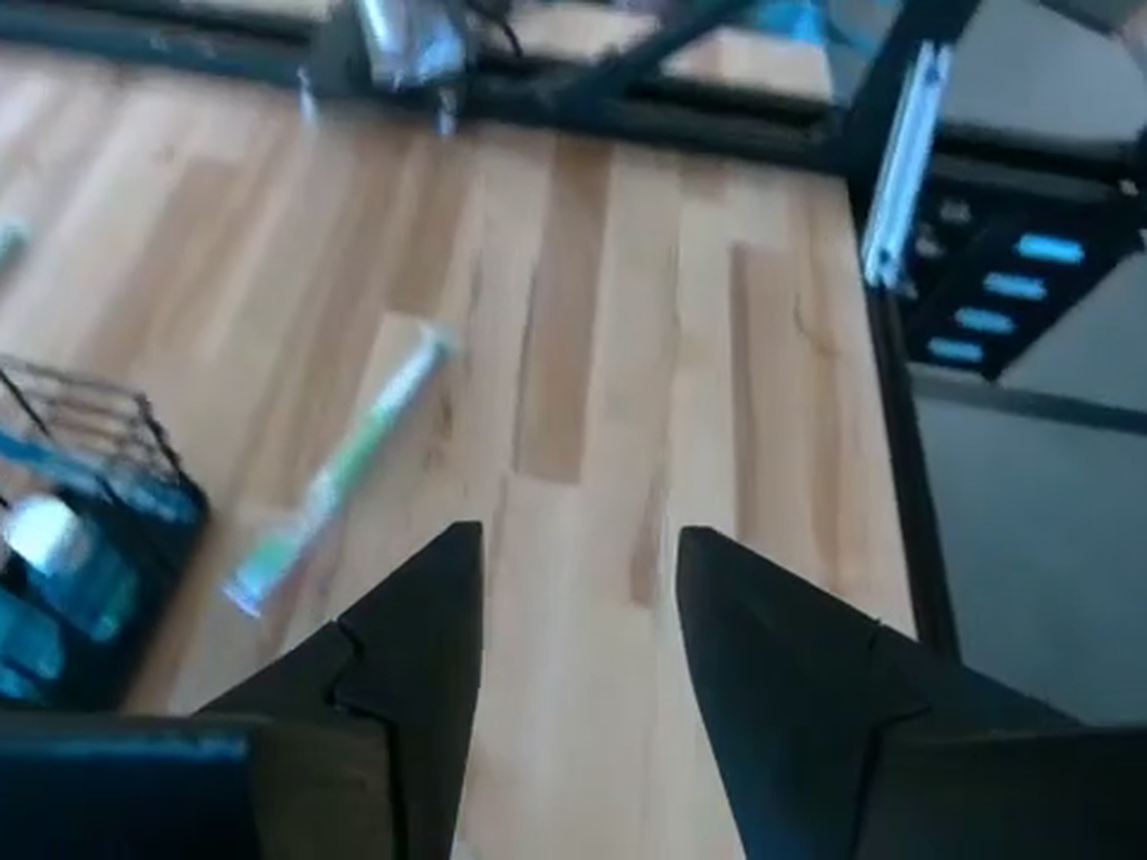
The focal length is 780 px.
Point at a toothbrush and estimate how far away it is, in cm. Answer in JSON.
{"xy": [268, 564], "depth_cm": 38.0}
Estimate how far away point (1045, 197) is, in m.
0.58
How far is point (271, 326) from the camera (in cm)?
46.9
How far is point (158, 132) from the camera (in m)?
0.56
